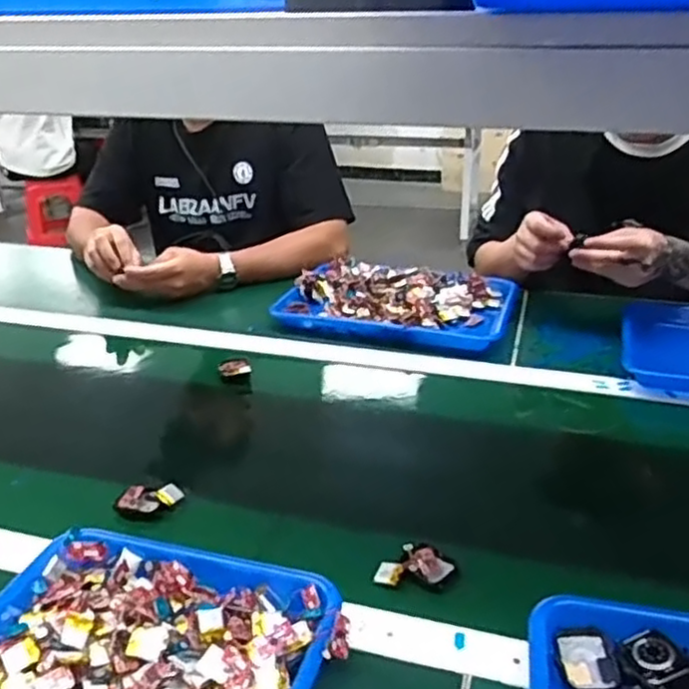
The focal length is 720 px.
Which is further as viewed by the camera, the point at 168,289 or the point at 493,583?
the point at 168,289

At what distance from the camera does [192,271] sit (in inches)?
42.40

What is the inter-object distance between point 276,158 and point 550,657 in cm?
95.5

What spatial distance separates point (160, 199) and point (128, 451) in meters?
0.48

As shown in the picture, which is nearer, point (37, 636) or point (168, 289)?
point (37, 636)

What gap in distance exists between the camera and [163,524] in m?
0.65

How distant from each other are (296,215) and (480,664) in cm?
90.4

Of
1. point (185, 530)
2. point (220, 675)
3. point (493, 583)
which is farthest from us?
point (185, 530)

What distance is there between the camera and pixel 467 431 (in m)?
1.13

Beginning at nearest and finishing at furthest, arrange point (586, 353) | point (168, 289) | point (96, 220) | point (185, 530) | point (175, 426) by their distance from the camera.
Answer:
point (185, 530) → point (586, 353) → point (168, 289) → point (96, 220) → point (175, 426)

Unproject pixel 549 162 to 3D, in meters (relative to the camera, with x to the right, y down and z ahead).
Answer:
(0.303, -0.270, 1.069)

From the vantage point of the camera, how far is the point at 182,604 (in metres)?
0.53

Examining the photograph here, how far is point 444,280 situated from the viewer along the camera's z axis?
3.460 feet

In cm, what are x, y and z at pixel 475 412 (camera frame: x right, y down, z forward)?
(20.0, 10.4, 110.7)

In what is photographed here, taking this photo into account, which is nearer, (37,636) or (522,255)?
(37,636)

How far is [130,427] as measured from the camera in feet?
4.51

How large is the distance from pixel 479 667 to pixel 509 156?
2.633 ft

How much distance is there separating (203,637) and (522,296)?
70.5 cm

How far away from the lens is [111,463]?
135.9 cm

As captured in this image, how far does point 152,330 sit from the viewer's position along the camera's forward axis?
3.616 ft

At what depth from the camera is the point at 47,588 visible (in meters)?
0.54

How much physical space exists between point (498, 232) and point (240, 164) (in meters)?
0.45

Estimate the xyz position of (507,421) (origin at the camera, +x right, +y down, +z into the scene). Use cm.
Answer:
(24.6, 11.6, 109.3)
